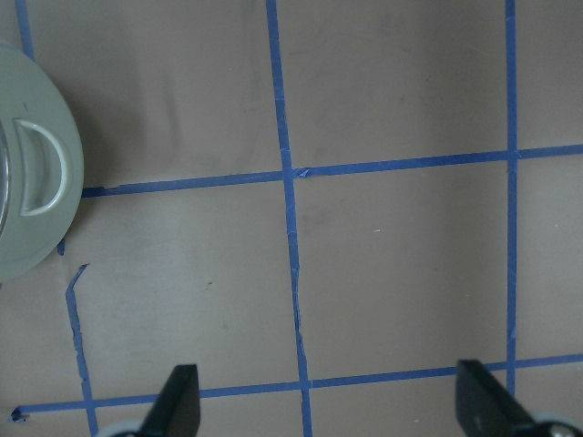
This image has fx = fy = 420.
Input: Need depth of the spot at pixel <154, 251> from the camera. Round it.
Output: 0.45 metres
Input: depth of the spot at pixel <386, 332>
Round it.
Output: 0.47 metres
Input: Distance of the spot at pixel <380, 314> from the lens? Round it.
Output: 0.47 metres
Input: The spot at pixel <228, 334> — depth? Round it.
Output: 0.47 metres
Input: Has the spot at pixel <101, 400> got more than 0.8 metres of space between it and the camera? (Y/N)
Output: N
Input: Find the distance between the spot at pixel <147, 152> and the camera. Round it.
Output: 0.43 metres
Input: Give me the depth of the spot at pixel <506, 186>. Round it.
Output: 0.44 metres
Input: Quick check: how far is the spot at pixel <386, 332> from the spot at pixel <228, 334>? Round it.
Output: 0.18 metres
